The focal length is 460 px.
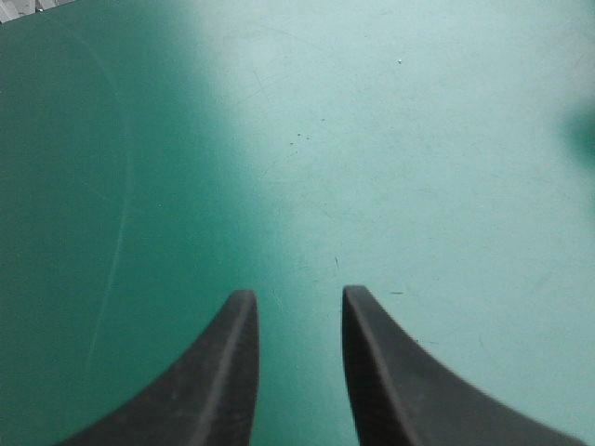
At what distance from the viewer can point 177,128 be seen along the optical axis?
0.453m

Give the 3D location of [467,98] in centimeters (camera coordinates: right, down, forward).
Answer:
(15.9, -9.4, 42.5)

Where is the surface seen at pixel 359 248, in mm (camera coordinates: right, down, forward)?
(49, 37, 346)

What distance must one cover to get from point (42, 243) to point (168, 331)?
149mm

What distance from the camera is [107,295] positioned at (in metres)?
0.351

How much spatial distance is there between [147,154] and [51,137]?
0.114m

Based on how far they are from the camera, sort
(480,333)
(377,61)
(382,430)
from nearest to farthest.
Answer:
1. (382,430)
2. (480,333)
3. (377,61)

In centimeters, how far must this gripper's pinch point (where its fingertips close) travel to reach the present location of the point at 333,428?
18.9

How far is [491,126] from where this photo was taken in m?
0.401

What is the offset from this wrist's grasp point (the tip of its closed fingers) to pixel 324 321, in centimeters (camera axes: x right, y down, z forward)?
(2.0, 5.2, 19.5)

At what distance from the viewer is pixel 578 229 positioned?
0.332 meters

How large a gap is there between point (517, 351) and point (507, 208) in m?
0.110

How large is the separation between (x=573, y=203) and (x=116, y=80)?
1.506ft

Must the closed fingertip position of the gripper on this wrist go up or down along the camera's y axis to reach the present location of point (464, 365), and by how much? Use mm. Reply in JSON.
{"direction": "down", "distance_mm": 71}

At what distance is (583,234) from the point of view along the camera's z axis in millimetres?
329

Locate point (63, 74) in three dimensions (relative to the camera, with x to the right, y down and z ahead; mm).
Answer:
(-265, -145, 536)

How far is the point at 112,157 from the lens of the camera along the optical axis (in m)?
0.439

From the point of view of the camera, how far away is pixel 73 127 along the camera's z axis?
474mm

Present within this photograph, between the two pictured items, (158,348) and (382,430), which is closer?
(382,430)

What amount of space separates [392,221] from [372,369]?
0.924 feet

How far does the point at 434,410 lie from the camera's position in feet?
0.214

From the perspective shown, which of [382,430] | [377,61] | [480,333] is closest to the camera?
[382,430]

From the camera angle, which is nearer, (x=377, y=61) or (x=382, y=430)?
(x=382, y=430)

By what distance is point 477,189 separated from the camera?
0.364 meters

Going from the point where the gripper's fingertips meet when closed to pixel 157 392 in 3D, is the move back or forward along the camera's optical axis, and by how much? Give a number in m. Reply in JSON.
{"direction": "back", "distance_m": 0.047}

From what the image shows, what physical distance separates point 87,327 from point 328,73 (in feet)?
1.048
